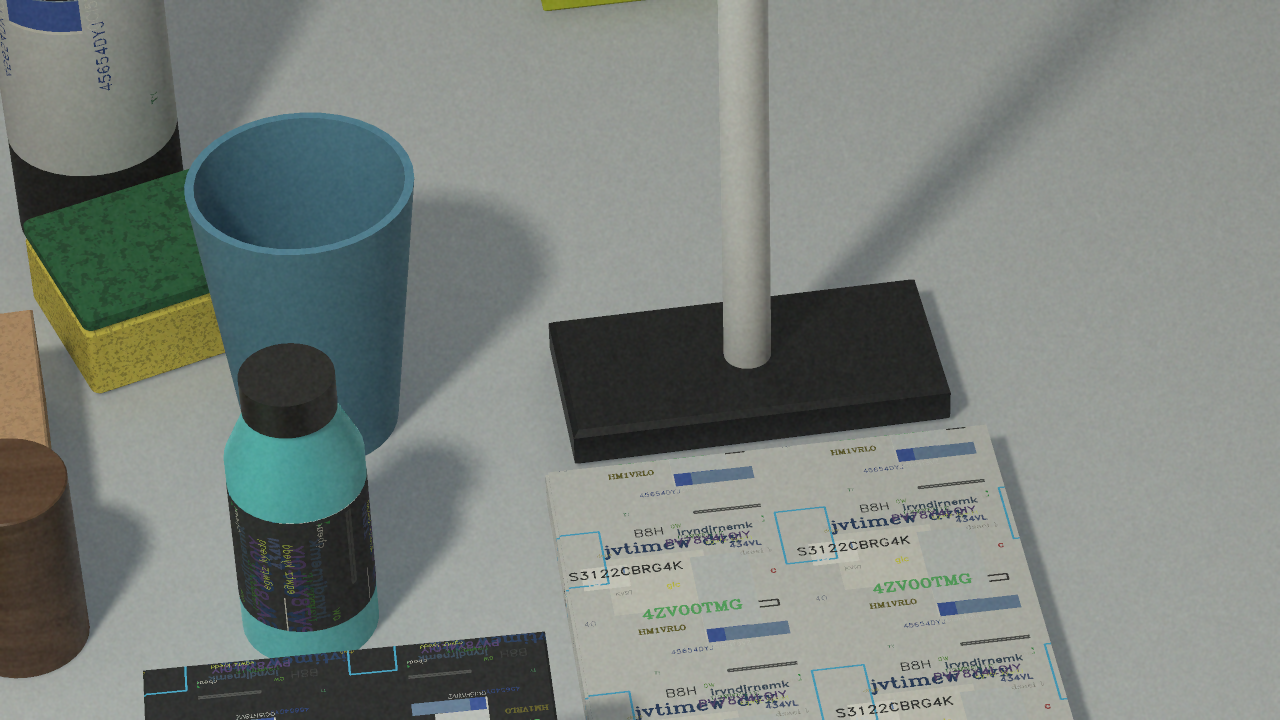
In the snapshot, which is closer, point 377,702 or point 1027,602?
point 377,702

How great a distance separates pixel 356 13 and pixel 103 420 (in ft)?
0.798

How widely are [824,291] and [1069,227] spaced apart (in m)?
0.103

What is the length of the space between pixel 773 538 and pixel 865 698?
79 mm

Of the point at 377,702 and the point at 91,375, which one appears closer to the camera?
the point at 377,702

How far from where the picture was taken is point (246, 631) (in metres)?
1.429

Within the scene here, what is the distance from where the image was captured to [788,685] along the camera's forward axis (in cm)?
139.0

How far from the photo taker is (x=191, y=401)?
152.0 centimetres

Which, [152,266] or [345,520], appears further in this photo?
[152,266]

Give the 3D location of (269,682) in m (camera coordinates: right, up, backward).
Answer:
(-0.109, -0.095, -1.310)

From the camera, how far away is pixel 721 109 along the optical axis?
1.438 meters

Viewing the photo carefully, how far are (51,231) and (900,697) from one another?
0.355m

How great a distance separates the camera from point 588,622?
1414mm

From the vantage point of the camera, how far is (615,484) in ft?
4.800

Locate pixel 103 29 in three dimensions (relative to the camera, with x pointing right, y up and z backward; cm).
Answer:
(-18.2, 11.2, -151.4)

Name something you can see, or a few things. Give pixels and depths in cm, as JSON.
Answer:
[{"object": "bottle", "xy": [299, 508], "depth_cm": 137.7}]

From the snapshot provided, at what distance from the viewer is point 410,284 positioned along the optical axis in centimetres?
156.5

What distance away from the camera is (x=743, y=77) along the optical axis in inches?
56.03
